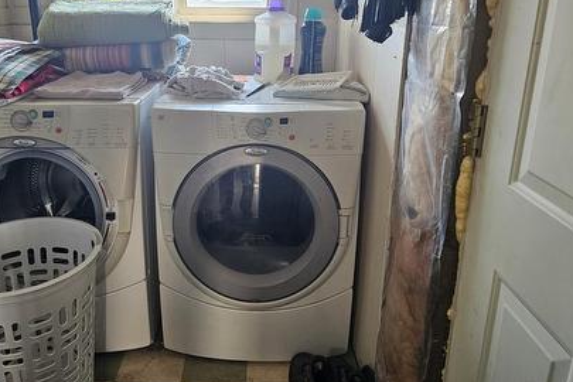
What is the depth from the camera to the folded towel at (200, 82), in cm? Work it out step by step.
Edges: (167, 81), (243, 83)
Real size parallel to the image plane ≈ 24.2 cm
Size in pixels = sqrt((243 - 167)^2 + (83 - 81)^2) = 76 px
Focal length ≈ 440 px
Distance from the camera = focal length * real size / size in pixels = 440 * 24.2 / 76 = 140.1 cm
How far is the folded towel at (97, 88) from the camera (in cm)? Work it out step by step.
Edges: (40, 86), (143, 85)
Real size parallel to the image plane ≈ 32.2 cm
Size in pixels = sqrt((143 - 40)^2 + (86 - 85)^2) = 103 px
Distance from the camera = focal length * real size / size in pixels = 440 * 32.2 / 103 = 137.6 cm
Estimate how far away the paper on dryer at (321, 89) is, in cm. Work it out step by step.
Edges: (274, 87), (368, 92)
Real size parallel to the image plane ≈ 29.3 cm
Size in pixels = sqrt((368 - 274)^2 + (92 - 87)^2) = 94 px
Distance from the camera = focal length * real size / size in pixels = 440 * 29.3 / 94 = 137.1 cm
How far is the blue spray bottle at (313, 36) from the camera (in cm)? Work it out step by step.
Edges: (314, 7), (311, 73)
Real size parallel to the image plane ≈ 25.5 cm
Size in pixels = sqrt((314 - 311)^2 + (73 - 7)^2) = 66 px
Distance from the camera = focal length * real size / size in pixels = 440 * 25.5 / 66 = 170.0 cm
